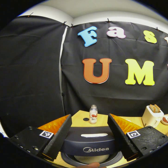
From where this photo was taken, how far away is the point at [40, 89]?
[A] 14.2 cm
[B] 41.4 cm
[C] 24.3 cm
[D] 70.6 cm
D
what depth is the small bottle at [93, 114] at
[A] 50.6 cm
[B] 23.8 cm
A
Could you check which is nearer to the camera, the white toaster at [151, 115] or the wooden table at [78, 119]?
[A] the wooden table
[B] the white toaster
B
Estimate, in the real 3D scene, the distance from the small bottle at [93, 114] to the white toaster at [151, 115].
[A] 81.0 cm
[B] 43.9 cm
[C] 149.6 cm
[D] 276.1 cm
B
